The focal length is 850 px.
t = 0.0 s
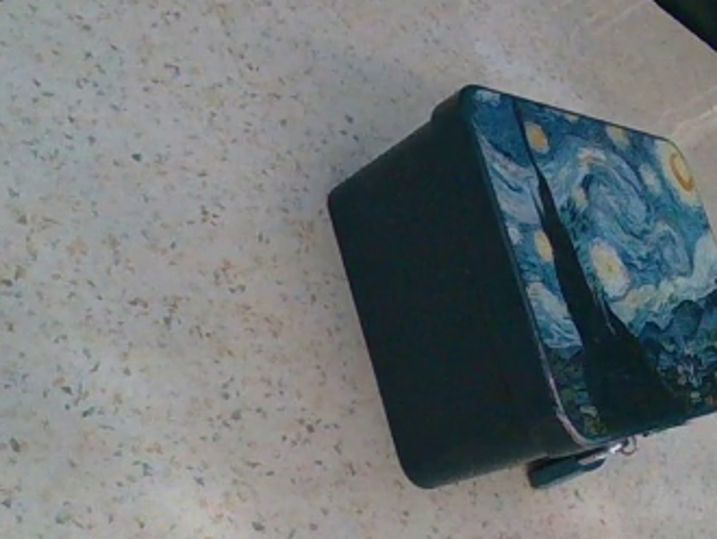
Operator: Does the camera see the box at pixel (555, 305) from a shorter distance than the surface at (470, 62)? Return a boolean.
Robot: true
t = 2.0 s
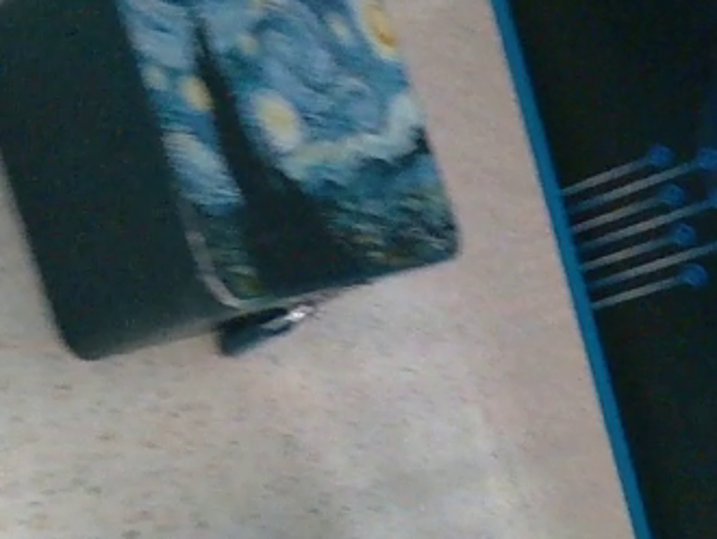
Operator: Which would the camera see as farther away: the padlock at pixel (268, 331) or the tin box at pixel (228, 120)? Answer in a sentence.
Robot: I think the padlock.
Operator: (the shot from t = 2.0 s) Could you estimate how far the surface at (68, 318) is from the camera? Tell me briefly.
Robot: Depth: 28.7 cm.
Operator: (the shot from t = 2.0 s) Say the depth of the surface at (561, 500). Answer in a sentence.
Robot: The camera is 57.0 cm from the surface at (561, 500).
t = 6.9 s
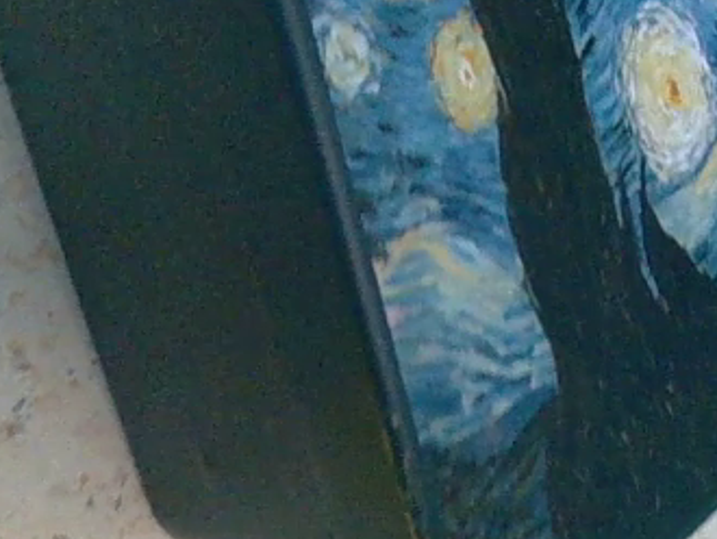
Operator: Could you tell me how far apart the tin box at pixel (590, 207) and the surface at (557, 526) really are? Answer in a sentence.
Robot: It comes to 3.8 cm.
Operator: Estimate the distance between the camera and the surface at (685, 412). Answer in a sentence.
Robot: The surface at (685, 412) sits about 11.4 cm away.
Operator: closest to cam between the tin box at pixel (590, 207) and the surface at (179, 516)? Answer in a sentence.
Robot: The tin box at pixel (590, 207) is nearer.
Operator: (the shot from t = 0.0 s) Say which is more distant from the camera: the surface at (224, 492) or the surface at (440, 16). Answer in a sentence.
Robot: The surface at (440, 16) lies farther out.
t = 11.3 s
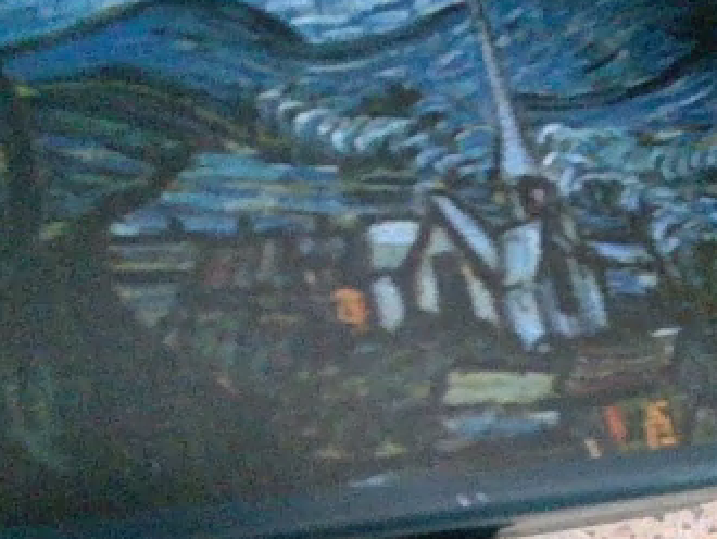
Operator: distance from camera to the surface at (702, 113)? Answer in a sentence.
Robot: It's 7.3 cm away.
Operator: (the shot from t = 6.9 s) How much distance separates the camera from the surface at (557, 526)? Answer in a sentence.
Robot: I'd estimate 9.5 cm.
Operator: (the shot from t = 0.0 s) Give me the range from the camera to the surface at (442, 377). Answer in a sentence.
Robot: That's 29.0 cm.
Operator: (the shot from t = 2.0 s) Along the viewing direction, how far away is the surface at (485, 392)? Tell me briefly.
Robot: Roughly 52.7 cm from the viewpoint.
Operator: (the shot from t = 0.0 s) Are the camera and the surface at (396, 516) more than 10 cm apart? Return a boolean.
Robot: true
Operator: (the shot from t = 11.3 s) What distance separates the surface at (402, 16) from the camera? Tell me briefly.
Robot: Close to 6.8 cm.
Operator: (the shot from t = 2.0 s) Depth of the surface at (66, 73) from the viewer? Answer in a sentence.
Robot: The camera is 27.2 cm from the surface at (66, 73).
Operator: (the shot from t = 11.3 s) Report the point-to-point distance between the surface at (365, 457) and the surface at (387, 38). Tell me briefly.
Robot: About 3.2 cm apart.
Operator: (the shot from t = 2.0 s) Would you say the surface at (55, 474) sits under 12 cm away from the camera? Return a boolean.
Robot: false
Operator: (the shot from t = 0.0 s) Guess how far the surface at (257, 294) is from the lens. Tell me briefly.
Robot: Roughly 29.3 cm from the viewpoint.
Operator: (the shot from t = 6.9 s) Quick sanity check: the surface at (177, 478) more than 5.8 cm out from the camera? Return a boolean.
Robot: true
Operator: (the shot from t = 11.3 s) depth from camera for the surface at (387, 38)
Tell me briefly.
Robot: 6.6 cm or so.
